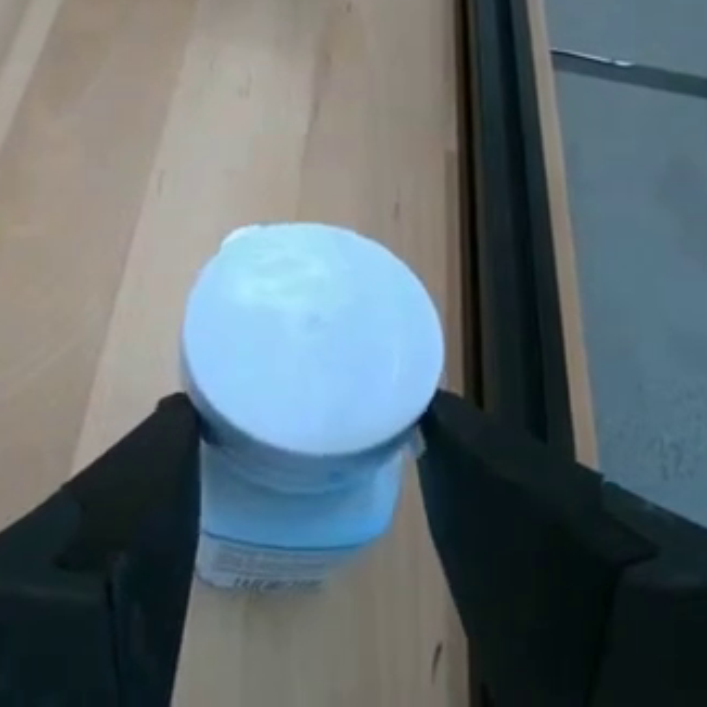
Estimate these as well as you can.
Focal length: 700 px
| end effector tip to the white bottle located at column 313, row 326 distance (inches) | 0.7 |
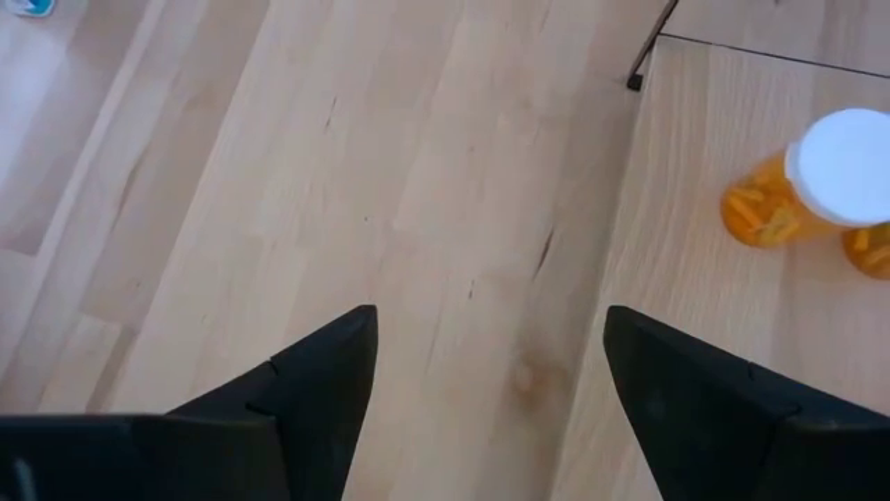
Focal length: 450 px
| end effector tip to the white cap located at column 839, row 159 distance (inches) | 6.3 |
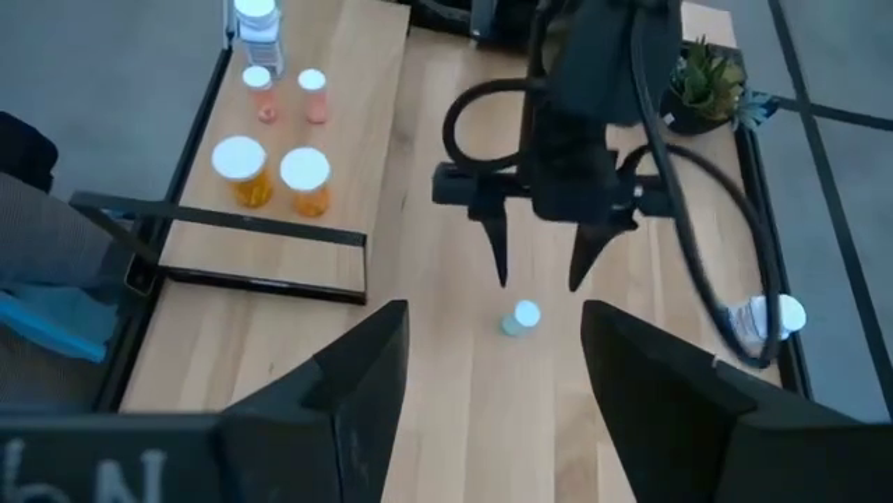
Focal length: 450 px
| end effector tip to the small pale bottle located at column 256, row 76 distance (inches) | 17.2 |
